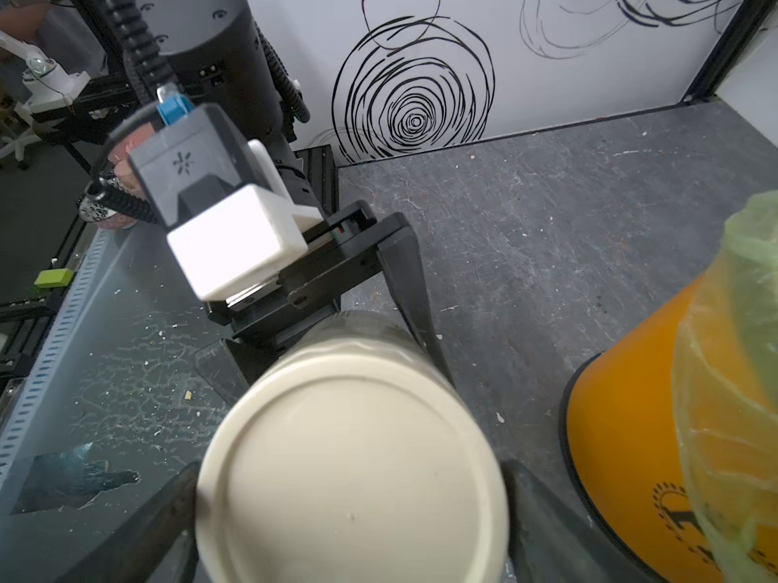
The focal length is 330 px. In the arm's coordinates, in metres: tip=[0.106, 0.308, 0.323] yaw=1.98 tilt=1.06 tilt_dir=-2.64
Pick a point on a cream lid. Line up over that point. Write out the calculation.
Cream lid: at (352, 444)
Spot straight below the gripper: (356, 475)
Gap right in the picture ≈ 0.003 m
Gap up in the picture ≈ 0.003 m
Picture right, in the arm's axes = (cos(yaw), sin(yaw)) = (cos(1.98), sin(1.98)) = (-0.398, 0.917)
Picture up, in the arm's axes = (-sin(yaw), cos(yaw)) = (-0.917, -0.398)
Move = gap right × picture right + gap up × picture up = 0.003 × (-0.398, 0.917) + 0.003 × (-0.917, -0.398) = (-0.004, 0.002) m
Target = tip + move = (0.106, 0.308) + (-0.004, 0.002) = (0.102, 0.310) m
Distance to move = √((-0.004)² + 0.002²) = 0.004 m
Already lined up (within 0.02 m)? 0.004 < 0.02, so yes
